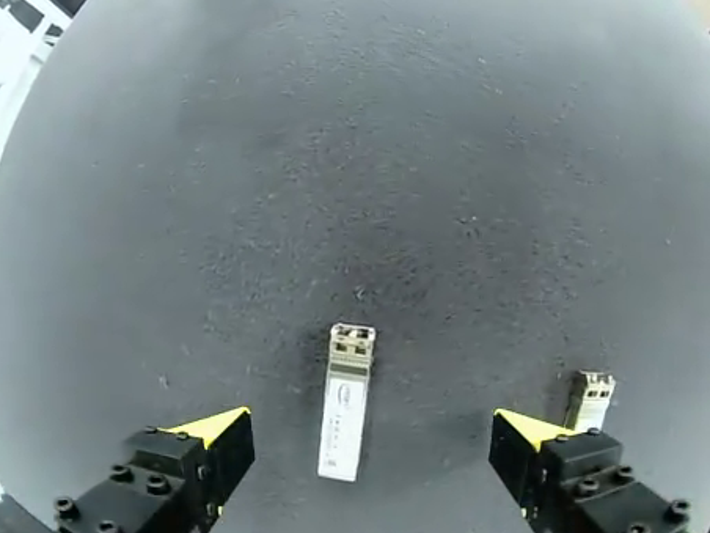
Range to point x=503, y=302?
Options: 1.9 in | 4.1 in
4.1 in

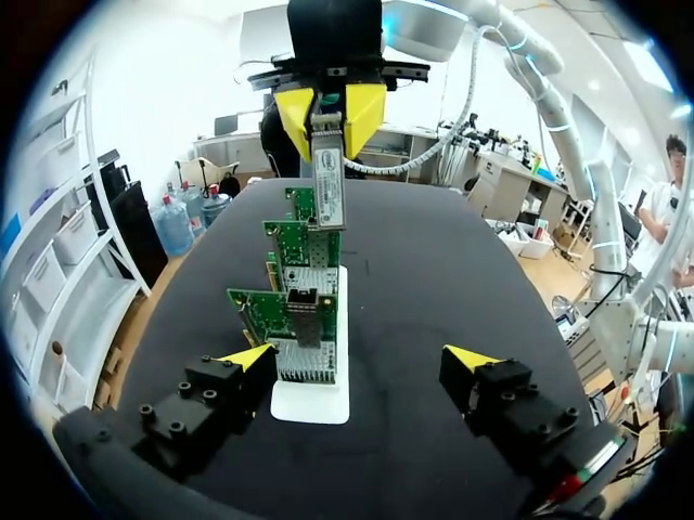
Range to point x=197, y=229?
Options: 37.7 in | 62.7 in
62.7 in

